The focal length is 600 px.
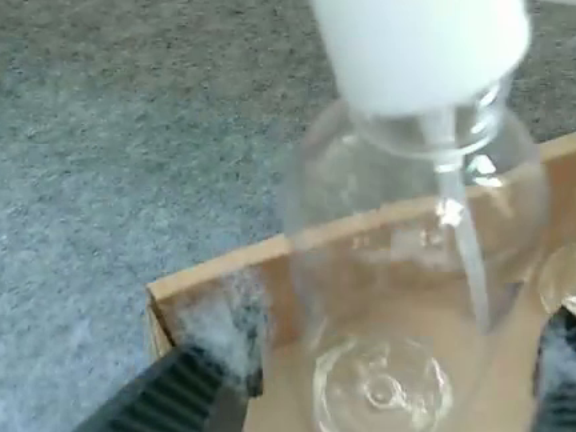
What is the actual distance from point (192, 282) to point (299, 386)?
1.76 inches

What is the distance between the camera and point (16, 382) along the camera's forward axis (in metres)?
0.170

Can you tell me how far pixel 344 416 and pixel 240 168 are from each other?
98 millimetres

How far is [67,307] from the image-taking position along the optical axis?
0.185m

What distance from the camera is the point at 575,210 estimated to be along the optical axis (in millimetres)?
171

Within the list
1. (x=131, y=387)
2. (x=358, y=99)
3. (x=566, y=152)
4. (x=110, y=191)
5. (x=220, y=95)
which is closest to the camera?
(x=358, y=99)

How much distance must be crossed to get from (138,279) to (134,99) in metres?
0.089

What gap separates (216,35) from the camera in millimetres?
269

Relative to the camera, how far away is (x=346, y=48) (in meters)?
0.069

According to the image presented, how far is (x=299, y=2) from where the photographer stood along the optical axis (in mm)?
281

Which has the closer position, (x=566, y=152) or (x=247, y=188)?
(x=566, y=152)

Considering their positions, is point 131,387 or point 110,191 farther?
point 110,191

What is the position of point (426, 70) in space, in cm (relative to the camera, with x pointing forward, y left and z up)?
(6.7, -1.5, 1.6)

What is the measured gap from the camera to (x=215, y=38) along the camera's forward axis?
268mm

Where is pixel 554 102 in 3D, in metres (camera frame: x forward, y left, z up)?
(0.225, -0.098, 0.042)

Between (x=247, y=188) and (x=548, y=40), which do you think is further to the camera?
(x=548, y=40)

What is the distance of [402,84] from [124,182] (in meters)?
0.165

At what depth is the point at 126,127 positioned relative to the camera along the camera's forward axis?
23.6 cm

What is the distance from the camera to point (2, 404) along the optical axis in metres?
0.166

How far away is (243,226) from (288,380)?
58 mm

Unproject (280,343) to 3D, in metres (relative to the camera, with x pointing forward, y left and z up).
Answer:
(0.167, 0.002, -0.035)

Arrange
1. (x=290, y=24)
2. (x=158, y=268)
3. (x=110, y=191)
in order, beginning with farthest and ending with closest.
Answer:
(x=290, y=24) > (x=110, y=191) > (x=158, y=268)

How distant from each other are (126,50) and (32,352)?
5.74 inches
